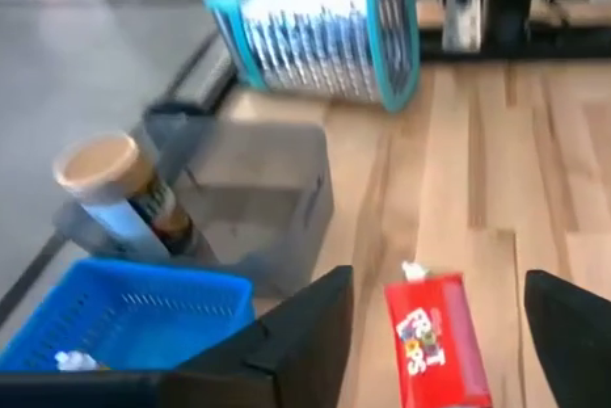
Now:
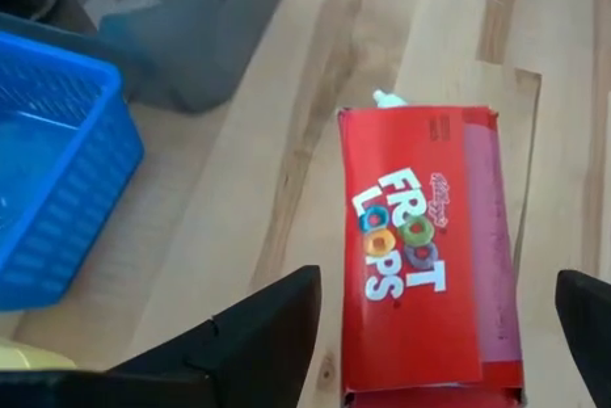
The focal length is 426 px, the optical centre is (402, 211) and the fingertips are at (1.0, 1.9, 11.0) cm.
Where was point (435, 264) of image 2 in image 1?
[439, 352]
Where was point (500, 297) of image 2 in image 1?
[472, 363]
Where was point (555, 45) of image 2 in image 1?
[520, 208]
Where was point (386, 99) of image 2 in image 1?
[410, 268]
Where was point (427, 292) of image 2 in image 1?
[437, 366]
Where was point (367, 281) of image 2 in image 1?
[408, 365]
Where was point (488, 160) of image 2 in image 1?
[459, 299]
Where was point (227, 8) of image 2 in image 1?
[308, 234]
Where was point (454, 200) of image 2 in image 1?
[443, 321]
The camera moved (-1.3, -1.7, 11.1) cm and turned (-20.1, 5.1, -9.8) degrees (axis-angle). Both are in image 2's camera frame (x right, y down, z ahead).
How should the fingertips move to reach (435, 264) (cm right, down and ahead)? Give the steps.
Match in image 1: (439, 352)
Lens distortion: small
Without the rotation = (439, 352) rotated by (20.1, -5.1, 9.8) degrees = (389, 199)
Parallax in y = 199 − 264 = -65 px
Pixels from centre = 199 − 211 = -12 px
Depth = (focal length × move down − pixels from centre × move ahead) / parallax = (426 × (-1.7) − (-12) × 11.1) / (-65) = (-724.2 − (-133.2)) / (-65) = -591 / (-65) = 9.1 cm
Right of the camera = (x − centre x) × depth / focal length = (435 − 402) × 9.1 / 426 = 0.7 cm
Down from the camera = (y − centre y) × depth / focal length = (264 − 211) × 9.1 / 426 = 1.1 cm
From the fingertips = (right, down, depth) − fingertips = (0.7, 1.1, 9.1) − (1.0, 1.9, 11.0) = (-0.3, -0.8, -1.9) cm
Between the fingers? maybe
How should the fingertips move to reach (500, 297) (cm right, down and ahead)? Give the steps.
Match in image 1: (472, 363)
Lens distortion: small
Without the rotation = (472, 363) rotated by (20.1, -5.1, 9.8) degrees = (418, 213)
Parallax in y = 213 − 297 = -84 px
Pixels from centre = 213 − 211 = 2 px
Depth = (focal length × move down − pixels from centre × move ahead) / parallax = (426 × (-1.7) − 2 × 11.1) / (-84) = (-724.2 − 22.2) / (-84) = -746.4 / (-84) = 8.9 cm
Right of the camera = (x − centre x) × depth / focal length = (500 − 402) × 8.9 / 426 = 2.0 cm
Down from the camera = (y − centre y) × depth / focal length = (297 − 211) × 8.9 / 426 = 1.8 cm
From the fingertips = (right, down, depth) − fingertips = (2.0, 1.8, 8.9) − (1.0, 1.9, 11.0) = (1.0, -0.1, -2.1) cm
Between the fingers? yes
